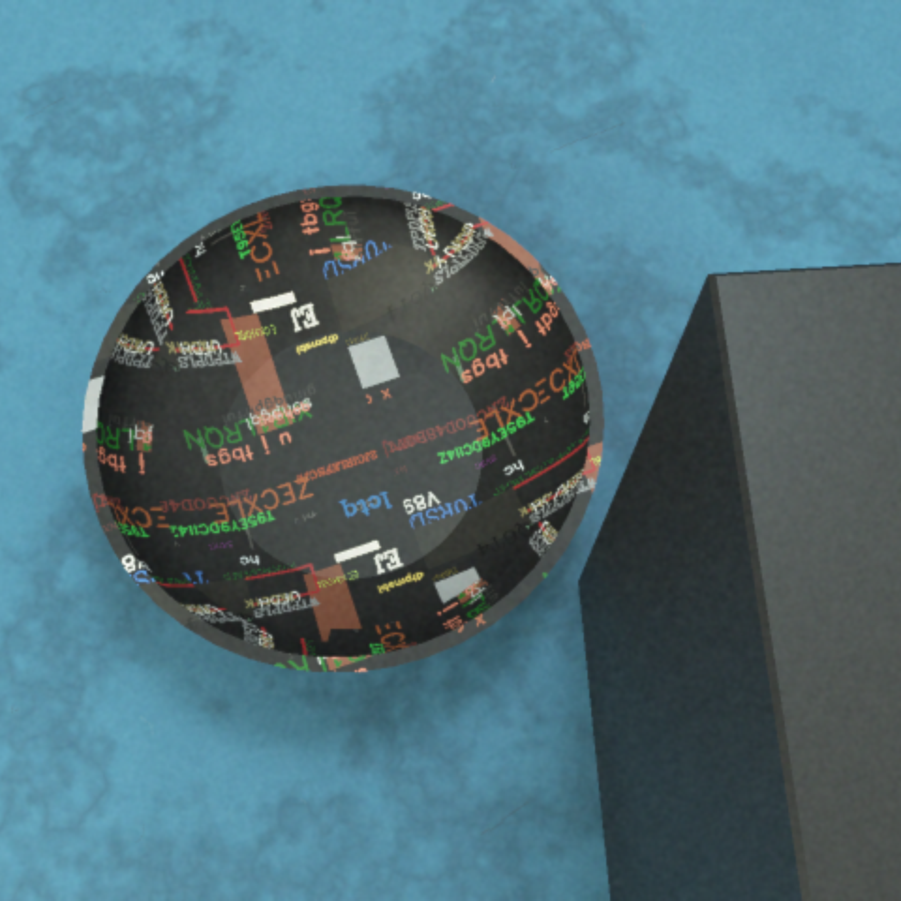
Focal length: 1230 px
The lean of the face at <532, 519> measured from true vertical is 43°.
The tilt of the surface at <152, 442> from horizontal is 44°.
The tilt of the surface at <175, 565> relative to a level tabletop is 51°.
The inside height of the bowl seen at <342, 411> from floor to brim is 1 inch.
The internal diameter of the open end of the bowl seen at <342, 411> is 5 inches.
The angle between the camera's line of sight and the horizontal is 70°.
